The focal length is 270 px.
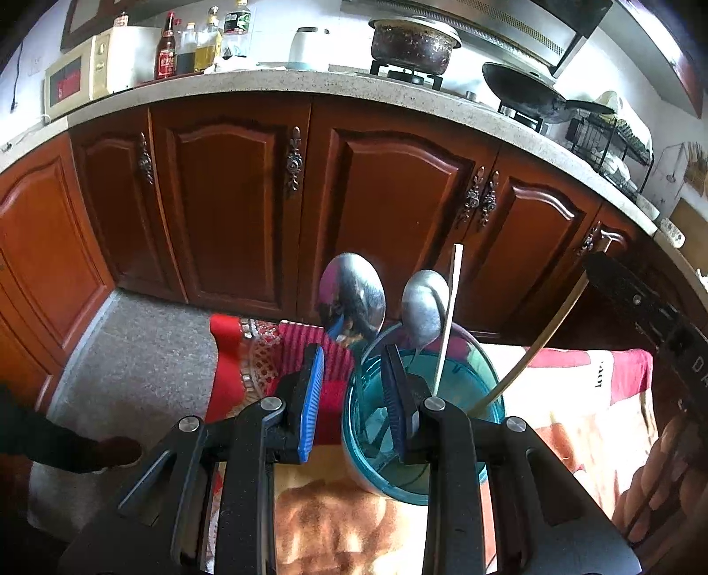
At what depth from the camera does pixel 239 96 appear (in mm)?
421

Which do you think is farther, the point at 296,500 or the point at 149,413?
the point at 149,413

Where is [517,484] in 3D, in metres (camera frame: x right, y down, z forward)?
(0.040, 0.047, 0.043)

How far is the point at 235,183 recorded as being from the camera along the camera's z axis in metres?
0.567

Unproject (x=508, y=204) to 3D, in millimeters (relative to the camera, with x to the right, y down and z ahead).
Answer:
(385, -207, 561)

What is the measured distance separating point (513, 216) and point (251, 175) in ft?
2.100

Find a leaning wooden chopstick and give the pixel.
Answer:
(540,341)

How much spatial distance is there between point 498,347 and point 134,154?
872mm

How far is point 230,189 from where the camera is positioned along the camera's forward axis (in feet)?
1.889

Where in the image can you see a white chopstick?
(449, 319)

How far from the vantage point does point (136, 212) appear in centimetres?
59.6

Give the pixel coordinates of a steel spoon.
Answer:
(423,305)

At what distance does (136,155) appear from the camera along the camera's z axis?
1.568ft

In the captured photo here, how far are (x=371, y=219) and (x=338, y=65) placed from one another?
2.324 ft

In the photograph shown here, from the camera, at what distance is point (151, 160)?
49.5 cm

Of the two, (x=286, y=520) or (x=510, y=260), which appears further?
(x=510, y=260)

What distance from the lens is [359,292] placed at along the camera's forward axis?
108mm

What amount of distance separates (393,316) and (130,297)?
1.084 meters

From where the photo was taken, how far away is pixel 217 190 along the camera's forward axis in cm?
57.8

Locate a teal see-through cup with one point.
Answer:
(404,479)

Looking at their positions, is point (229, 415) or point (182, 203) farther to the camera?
point (182, 203)
